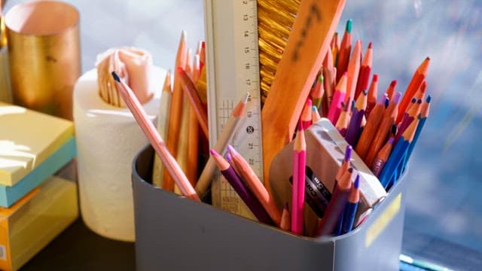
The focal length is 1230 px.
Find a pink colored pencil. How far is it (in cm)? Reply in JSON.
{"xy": [154, 139], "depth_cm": 75.3}
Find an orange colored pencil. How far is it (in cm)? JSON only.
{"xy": [176, 111], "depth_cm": 79.2}
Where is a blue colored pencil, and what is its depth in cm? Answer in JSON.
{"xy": [397, 156], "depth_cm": 72.8}
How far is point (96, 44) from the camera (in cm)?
98.3
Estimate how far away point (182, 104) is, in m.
0.793
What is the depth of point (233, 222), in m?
0.735
